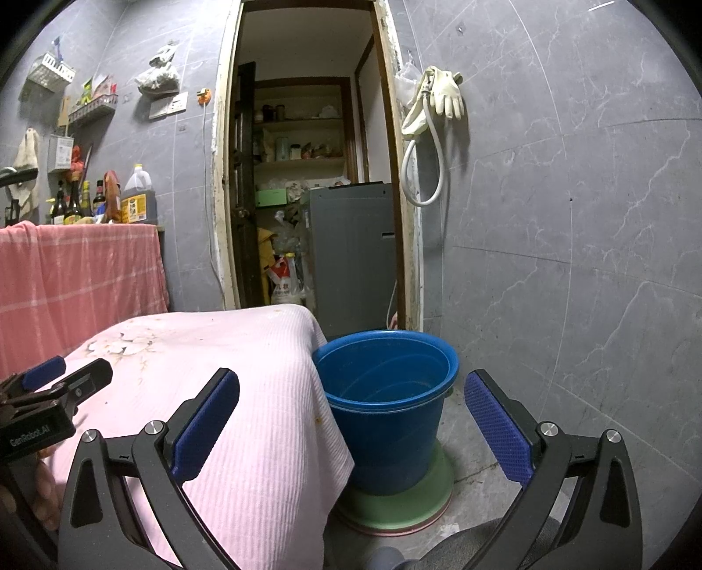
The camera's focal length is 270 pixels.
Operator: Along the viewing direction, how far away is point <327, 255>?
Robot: 132.9 cm
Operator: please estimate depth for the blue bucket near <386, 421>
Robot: 34.7 cm
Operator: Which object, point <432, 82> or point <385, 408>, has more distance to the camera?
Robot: point <432, 82>
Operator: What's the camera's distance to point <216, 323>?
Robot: 44.9 cm
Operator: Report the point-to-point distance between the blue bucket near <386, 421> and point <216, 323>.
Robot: 33.6 cm
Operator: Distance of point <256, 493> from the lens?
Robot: 15.2 cm
